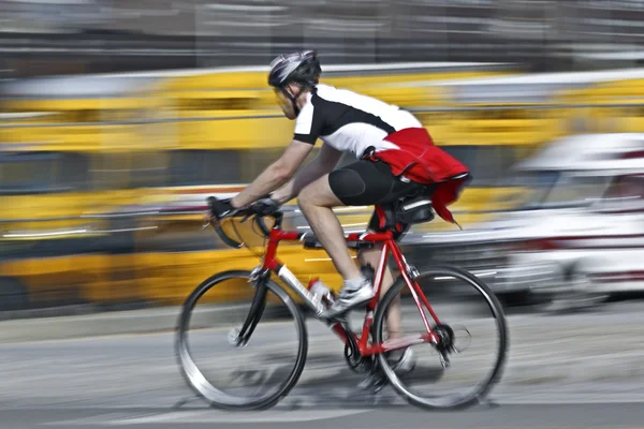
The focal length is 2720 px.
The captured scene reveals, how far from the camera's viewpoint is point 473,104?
27953mm

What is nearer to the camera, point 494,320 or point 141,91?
point 494,320

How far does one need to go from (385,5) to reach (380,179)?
70.2 ft

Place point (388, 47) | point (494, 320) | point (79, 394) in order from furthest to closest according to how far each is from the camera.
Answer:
1. point (388, 47)
2. point (79, 394)
3. point (494, 320)

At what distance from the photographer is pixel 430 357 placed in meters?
13.4

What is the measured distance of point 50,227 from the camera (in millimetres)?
26516

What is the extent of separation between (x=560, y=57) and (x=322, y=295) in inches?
797

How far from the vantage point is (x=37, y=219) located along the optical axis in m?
26.6

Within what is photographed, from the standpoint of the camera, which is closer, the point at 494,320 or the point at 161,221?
the point at 494,320

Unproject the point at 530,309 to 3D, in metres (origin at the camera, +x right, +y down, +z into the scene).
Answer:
(1.90, 0.86, 24.77)

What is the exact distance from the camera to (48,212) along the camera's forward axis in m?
26.7

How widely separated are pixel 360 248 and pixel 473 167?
48.1 feet

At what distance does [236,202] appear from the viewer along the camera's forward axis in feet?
43.5

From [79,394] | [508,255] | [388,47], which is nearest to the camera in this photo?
[79,394]

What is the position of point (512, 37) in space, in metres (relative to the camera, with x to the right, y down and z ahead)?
(2.43, -2.26, 34.69)

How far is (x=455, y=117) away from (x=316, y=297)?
47.5ft

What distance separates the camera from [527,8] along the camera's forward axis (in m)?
35.7

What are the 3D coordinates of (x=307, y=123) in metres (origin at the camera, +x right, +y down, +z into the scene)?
(-0.07, -0.43, 12.96)

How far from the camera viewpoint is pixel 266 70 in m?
27.8

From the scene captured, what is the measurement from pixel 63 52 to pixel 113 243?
544 cm

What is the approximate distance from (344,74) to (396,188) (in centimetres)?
1513

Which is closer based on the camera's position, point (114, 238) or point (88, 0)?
point (114, 238)

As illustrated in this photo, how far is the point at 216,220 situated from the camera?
1345 cm
